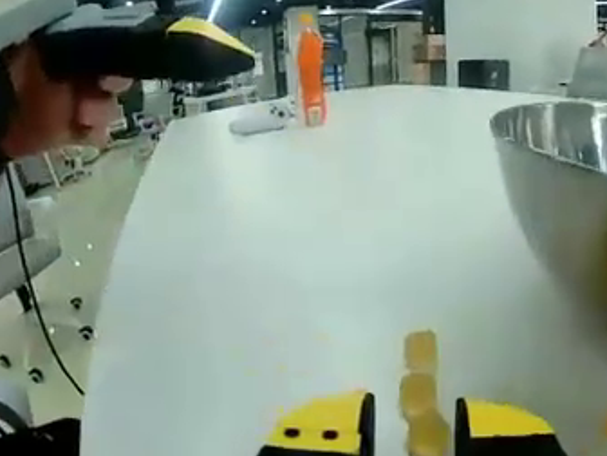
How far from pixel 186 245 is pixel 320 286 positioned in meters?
0.138

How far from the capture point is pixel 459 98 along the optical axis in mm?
996

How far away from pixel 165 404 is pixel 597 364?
0.598 ft

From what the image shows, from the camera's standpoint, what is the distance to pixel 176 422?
0.452 ft

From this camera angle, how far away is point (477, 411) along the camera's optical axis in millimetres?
86

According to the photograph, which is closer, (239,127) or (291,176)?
(291,176)

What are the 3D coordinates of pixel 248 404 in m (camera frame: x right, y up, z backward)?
(-0.026, -0.070, -0.143)

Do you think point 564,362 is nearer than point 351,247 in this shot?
Yes

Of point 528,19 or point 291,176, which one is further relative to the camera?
point 528,19

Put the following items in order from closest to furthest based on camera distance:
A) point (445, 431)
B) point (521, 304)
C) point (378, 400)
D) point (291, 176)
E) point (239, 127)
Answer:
point (445, 431) → point (378, 400) → point (521, 304) → point (291, 176) → point (239, 127)

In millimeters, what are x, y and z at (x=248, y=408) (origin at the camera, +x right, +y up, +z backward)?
(-26, -71, -141)

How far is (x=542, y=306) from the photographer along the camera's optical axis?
155 mm

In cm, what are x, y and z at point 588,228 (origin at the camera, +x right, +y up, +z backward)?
(7.2, -0.1, -7.8)

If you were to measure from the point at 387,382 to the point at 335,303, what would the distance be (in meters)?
0.064

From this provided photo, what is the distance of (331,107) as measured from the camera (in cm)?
105.4

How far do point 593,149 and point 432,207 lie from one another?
145mm

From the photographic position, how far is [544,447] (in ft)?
0.206

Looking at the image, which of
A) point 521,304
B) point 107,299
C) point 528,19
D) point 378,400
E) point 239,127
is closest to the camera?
point 378,400

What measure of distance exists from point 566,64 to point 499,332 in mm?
3302

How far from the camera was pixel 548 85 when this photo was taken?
7.772ft

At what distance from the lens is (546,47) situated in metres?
2.270

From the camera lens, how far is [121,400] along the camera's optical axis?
5.96 inches

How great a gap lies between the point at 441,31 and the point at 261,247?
3896mm
